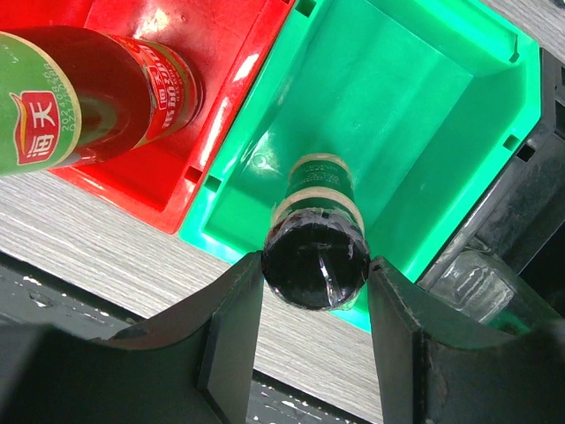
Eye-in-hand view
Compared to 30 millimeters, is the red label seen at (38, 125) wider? no
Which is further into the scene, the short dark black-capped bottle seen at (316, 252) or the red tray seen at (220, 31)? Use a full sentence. When the short dark black-capped bottle seen at (316, 252) and the red tray seen at (220, 31) are compared by camera distance, the farther is the red tray.
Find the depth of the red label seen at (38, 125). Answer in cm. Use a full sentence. From the lens, the red label seen at (38, 125) is about 10.5 centimeters away.
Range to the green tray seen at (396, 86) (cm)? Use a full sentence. The green tray seen at (396, 86) is at a depth of 24.3 centimeters.
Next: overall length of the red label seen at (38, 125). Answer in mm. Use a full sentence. The maximum extent of the red label seen at (38, 125) is roughly 21 millimeters.
